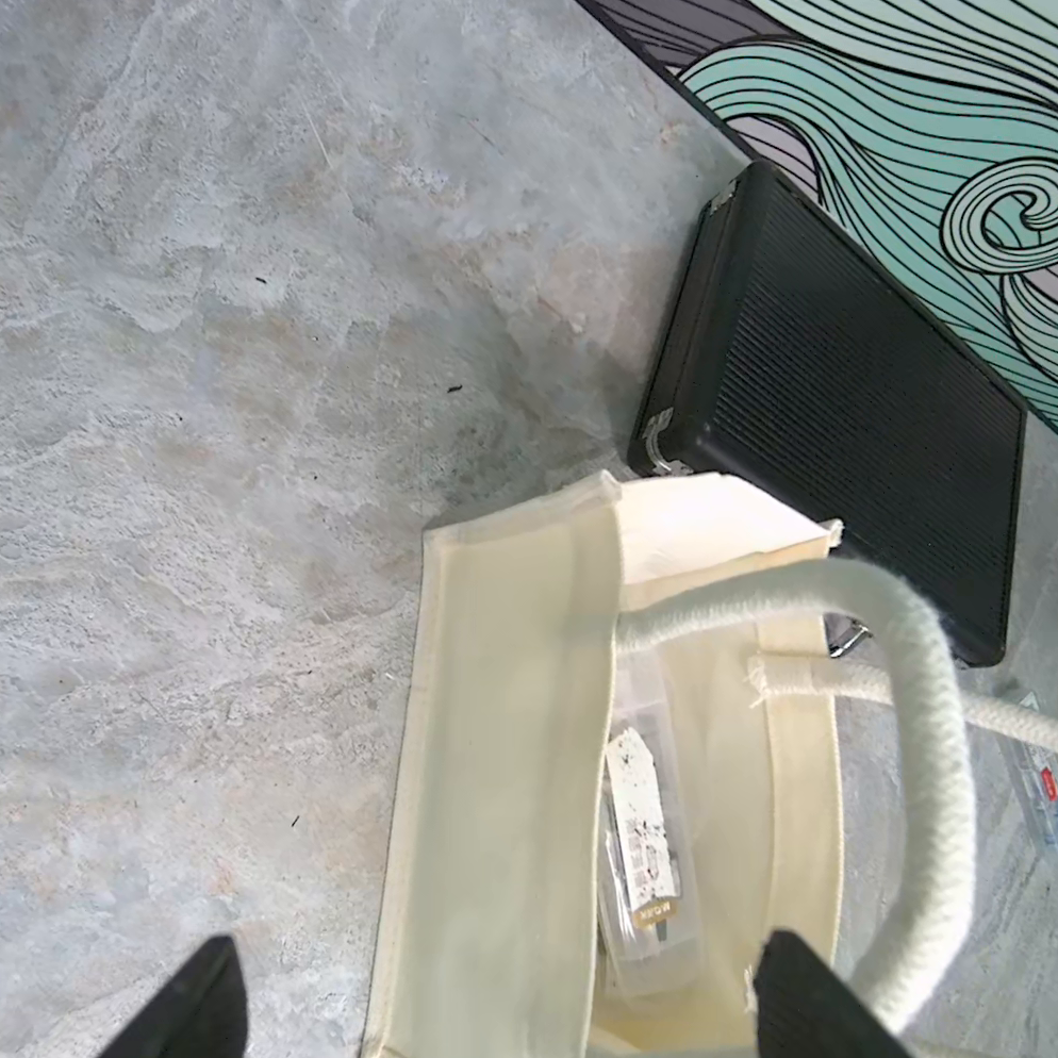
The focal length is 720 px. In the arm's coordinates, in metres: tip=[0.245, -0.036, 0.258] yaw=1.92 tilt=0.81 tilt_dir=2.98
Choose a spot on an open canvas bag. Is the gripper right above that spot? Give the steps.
Open canvas bag: pixel (499, 725)
Going straight down, the gripper lands at: (237, 786)
Gap right in the picture ~ 0.084 m
Gap up in the picture ~ 0.026 m
Picture right, in the arm's axes = (cos(yaw), sin(yaw)) = (cos(1.92), sin(1.92)) = (-0.342, 0.940)
Picture up, in the arm's axes = (-sin(yaw), cos(yaw)) = (-0.940, -0.342)
Move = gap right * picture right + gap up * picture up = 0.084 * (-0.342, 0.940) + 0.026 * (-0.940, -0.342) = (-0.053, 0.070) m
Goal = tip + move = (0.245, -0.036) + (-0.053, 0.070) = (0.192, 0.034) m
Length of the move = sqrt((-0.053)**2 + 0.070**2) = 0.088 m
Lined up (within 0.02 m)? 0.088 >= 0.02, so no
